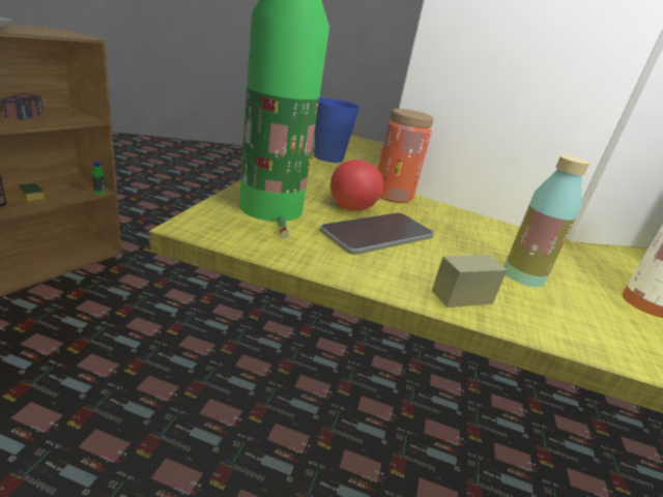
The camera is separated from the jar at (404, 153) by 64.1 cm.
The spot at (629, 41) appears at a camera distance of 54.1 cm.
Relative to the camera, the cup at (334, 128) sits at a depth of 78.7 cm.
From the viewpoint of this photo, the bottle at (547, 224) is 47.0 cm away.
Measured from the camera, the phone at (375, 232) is 54.9 cm away.
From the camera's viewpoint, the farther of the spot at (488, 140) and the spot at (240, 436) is the spot at (240, 436).
